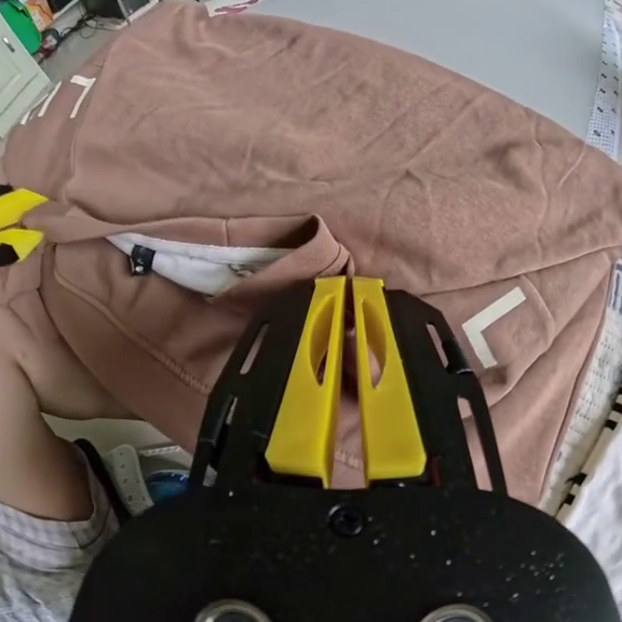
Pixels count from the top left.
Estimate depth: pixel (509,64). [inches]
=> 9.5 inches
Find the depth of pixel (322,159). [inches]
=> 9.0 inches
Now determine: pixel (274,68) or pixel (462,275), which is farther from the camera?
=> pixel (274,68)
